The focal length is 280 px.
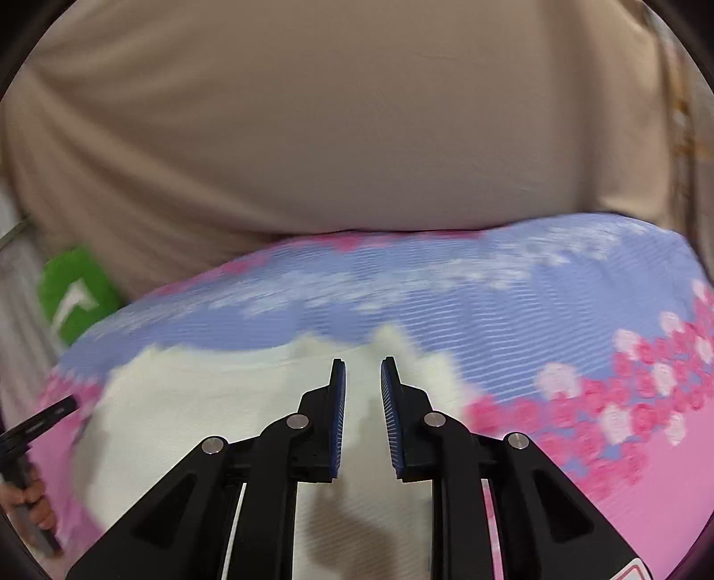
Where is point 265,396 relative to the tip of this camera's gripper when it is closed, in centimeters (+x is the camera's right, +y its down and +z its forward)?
(-7.8, 4.2, 6.8)

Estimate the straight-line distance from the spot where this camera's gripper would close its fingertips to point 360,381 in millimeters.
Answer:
66

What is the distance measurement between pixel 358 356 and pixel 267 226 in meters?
0.240

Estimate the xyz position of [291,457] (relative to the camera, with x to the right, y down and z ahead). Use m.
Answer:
(-0.020, 0.045, 0.065)

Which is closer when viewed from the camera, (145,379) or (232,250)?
(145,379)

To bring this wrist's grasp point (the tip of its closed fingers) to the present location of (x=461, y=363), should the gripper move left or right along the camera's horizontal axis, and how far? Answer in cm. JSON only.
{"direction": "right", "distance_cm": 7.4}

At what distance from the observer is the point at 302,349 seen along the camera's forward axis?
0.229 meters

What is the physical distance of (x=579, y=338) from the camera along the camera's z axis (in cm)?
17.3

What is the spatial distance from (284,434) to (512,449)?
67 millimetres

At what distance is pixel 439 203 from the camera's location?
0.961 feet

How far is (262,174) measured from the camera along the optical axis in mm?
281

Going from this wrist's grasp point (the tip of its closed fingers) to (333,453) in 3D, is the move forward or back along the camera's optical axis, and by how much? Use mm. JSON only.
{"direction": "back", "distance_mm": 60}

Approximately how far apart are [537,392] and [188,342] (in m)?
0.339

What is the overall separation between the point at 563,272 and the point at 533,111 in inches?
6.84

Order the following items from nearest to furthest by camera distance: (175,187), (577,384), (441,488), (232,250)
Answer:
(441,488)
(577,384)
(175,187)
(232,250)

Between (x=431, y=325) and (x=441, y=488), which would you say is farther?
(x=431, y=325)

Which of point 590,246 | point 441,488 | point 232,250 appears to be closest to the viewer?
point 441,488

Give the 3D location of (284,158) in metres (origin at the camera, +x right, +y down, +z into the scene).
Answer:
(-0.086, -0.153, 0.265)

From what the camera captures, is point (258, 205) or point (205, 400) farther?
point (258, 205)

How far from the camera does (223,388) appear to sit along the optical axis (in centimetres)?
20.8

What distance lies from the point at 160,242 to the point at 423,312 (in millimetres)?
460

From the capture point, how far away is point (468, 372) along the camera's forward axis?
188 millimetres

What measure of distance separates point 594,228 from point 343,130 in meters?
0.293

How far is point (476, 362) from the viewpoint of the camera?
0.627ft

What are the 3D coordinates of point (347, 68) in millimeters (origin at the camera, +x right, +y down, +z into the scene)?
(-14, -217, 192)

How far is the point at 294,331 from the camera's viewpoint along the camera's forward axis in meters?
0.244

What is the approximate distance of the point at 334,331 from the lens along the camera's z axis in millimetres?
237
